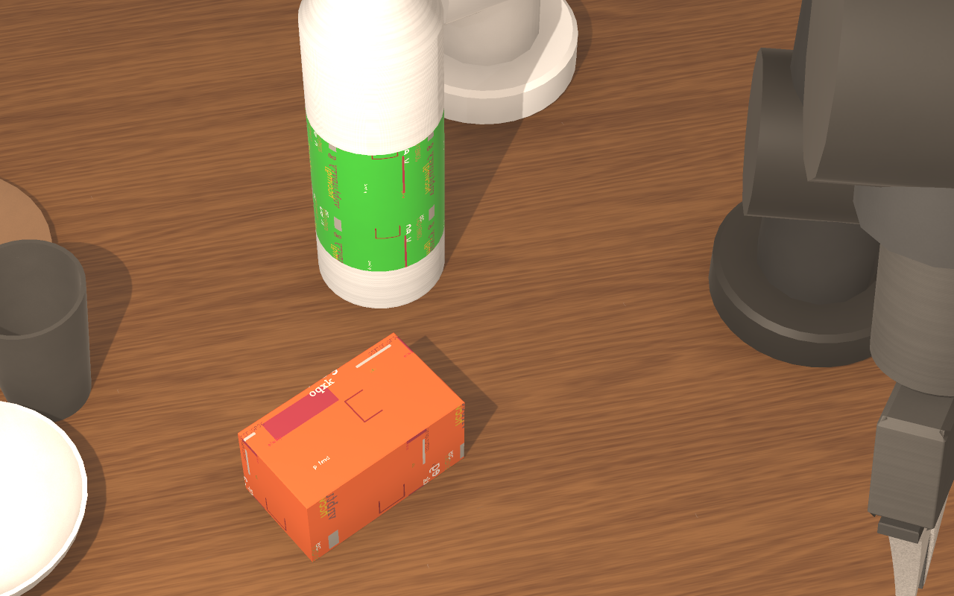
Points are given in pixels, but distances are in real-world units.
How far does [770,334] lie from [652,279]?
4.02 inches

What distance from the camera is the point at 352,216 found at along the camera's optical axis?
1265 millimetres

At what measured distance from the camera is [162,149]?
1425mm

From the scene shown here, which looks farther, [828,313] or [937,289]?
[828,313]

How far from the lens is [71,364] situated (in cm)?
123.4

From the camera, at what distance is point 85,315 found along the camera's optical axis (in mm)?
1223

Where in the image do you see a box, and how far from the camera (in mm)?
[352, 445], 1191 mm

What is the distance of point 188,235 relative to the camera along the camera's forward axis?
137.5 cm

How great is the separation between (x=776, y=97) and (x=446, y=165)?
31.1 centimetres

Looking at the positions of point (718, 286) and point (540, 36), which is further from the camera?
point (540, 36)

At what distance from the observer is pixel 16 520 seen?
1225mm

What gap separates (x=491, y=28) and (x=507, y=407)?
0.289 metres

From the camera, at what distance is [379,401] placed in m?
1.212

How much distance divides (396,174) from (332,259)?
108mm

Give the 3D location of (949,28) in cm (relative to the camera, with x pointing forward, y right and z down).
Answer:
(65.8, 15.9, -9.0)

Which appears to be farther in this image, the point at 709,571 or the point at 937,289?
the point at 709,571

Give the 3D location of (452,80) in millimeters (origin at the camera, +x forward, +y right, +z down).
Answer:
(1423, -18, -158)

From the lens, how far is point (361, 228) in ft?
4.172
